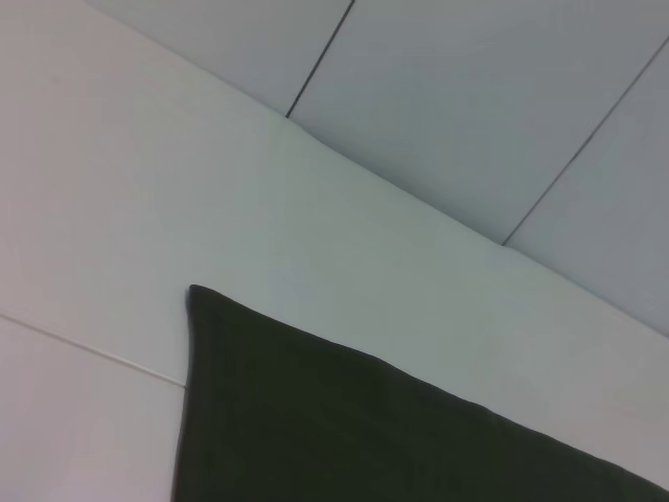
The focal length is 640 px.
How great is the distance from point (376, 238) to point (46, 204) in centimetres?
36.2

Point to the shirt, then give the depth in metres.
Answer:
[366,440], 0.372 metres

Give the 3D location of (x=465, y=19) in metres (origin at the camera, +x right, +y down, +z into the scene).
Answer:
(0.176, -0.301, 0.818)

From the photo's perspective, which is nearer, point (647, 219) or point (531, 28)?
point (531, 28)

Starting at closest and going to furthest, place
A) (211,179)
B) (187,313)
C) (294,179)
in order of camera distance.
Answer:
(187,313) < (211,179) < (294,179)

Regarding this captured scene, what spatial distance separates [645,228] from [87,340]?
36.22 inches

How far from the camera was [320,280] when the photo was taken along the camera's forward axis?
1.680 feet

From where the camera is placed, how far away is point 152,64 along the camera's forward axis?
0.731 metres

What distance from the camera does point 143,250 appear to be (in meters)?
0.404

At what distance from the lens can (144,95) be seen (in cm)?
63.3

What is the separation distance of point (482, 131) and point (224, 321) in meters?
0.617

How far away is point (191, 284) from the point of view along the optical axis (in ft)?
1.309

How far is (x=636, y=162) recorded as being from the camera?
93.9cm

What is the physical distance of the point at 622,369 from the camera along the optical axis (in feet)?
2.610

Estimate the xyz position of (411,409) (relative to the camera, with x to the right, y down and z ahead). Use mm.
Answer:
(56, 104, 429)

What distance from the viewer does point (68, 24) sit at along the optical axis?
26.95 inches

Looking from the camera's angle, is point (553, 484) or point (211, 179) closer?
point (553, 484)

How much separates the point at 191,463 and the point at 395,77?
0.670 meters
